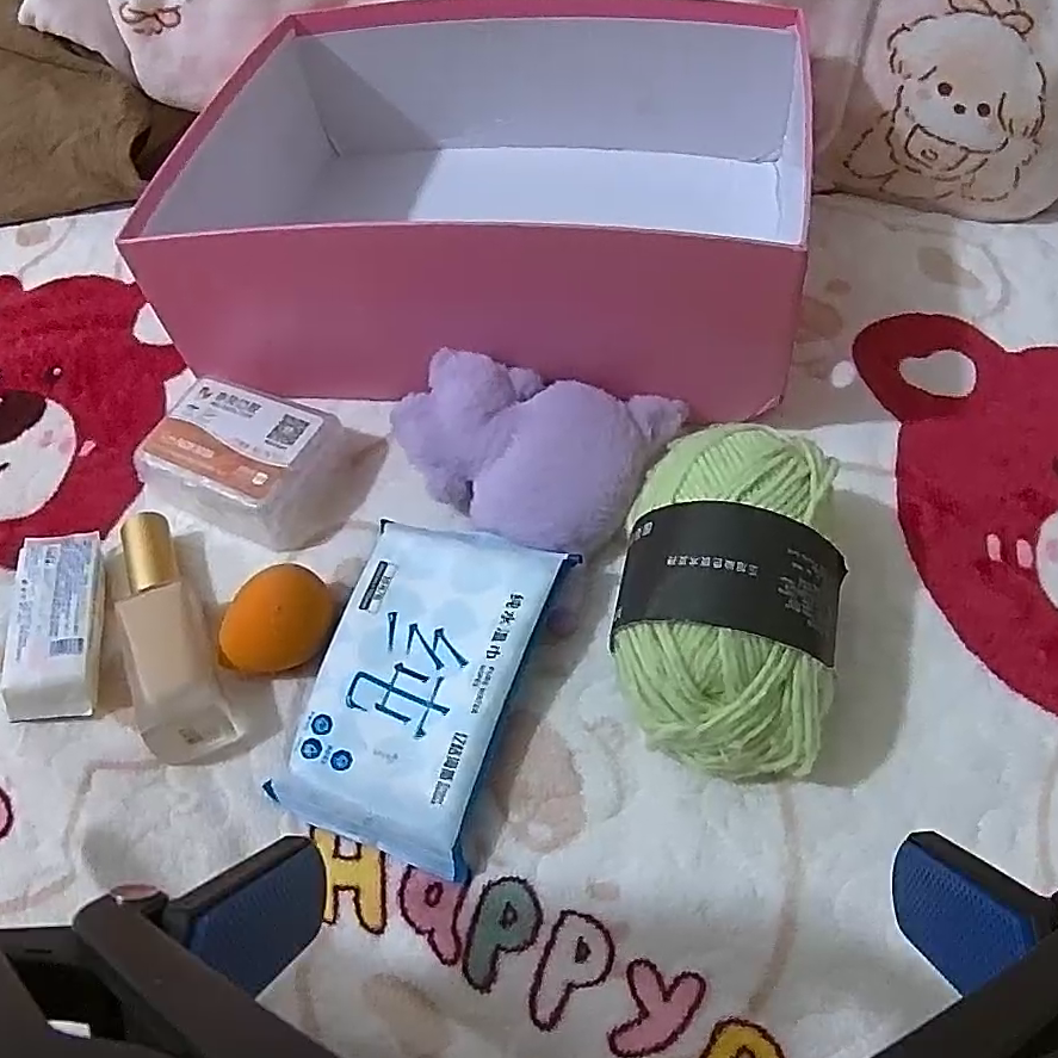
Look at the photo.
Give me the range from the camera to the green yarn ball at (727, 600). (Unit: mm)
268 millimetres, roughly.

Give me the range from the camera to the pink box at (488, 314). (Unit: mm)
332 millimetres, roughly.

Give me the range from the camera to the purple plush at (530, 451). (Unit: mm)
336 millimetres, roughly.

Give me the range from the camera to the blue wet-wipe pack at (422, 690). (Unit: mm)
312 millimetres, roughly.

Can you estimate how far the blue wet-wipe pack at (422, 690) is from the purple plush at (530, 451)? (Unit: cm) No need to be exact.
My estimate is 10 centimetres.

